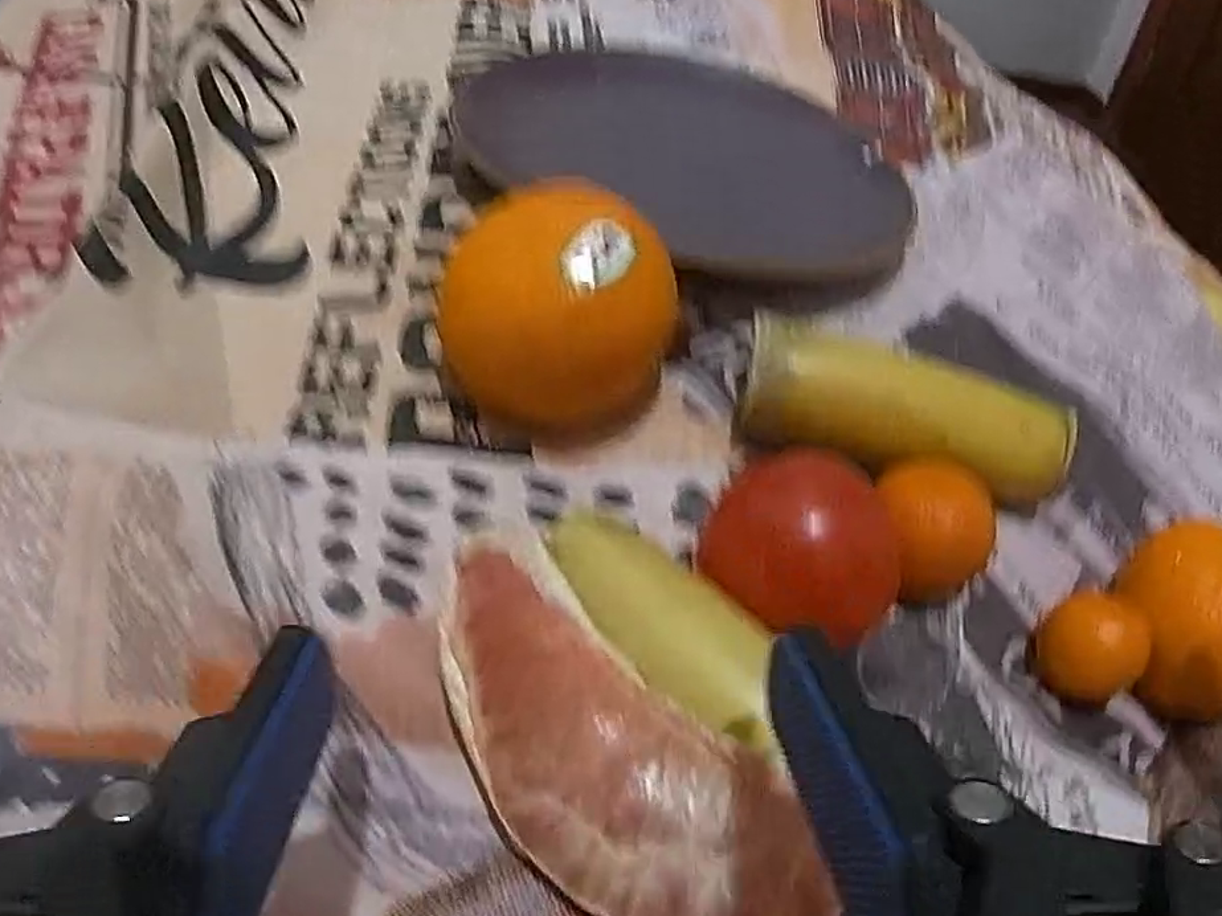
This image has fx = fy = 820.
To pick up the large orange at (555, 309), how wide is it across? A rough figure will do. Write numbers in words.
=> sixty-four millimetres
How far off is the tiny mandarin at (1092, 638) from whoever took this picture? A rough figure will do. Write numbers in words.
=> one hundred seventy-four millimetres
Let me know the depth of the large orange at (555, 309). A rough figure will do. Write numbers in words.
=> two hundred one millimetres
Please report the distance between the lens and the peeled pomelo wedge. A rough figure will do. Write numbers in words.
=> one hundred thirty-one millimetres
